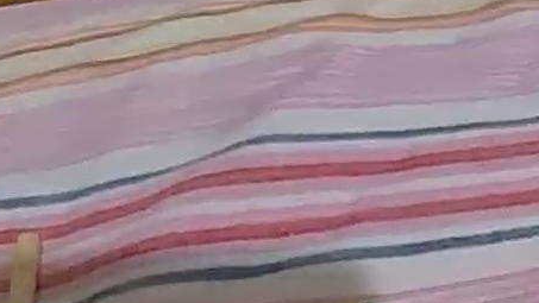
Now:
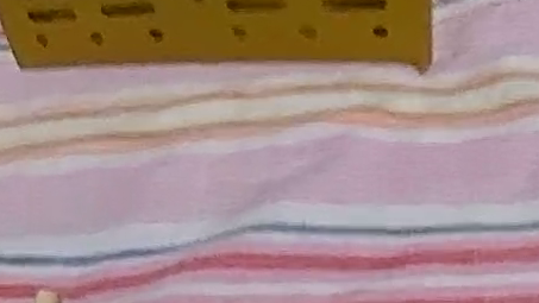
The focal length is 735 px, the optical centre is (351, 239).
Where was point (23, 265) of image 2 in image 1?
[2, 209]
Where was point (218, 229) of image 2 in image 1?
[210, 148]
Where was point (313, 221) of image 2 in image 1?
[310, 131]
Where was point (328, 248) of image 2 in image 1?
[331, 157]
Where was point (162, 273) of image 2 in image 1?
[157, 198]
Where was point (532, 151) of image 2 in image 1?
[521, 47]
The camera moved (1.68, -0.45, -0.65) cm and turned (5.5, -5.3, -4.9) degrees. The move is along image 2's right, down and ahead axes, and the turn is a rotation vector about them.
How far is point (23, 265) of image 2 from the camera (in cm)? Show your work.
Match in image 1: (2, 209)
Lens distortion: too large to triangulate
Depth ≈ 17.6 cm
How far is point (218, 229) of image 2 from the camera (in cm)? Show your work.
Match in image 1: (210, 148)
Lens distortion: small
Corrected for the turn = (210, 148) rotated by (-5.5, 5.3, 4.9) degrees = (285, 211)
Parallax in x = 285 - 218 = 67 px
Pixels from centre = 285 - 351 = -66 px
Depth = (focal length · move right - pixels from centre · move ahead) / parallax = (735 · 1.68 - (-66) · (-0.65)) / 67 = (1234.8 - 42.9) / 67 = 1191.9 / 67 = 17.8 cm
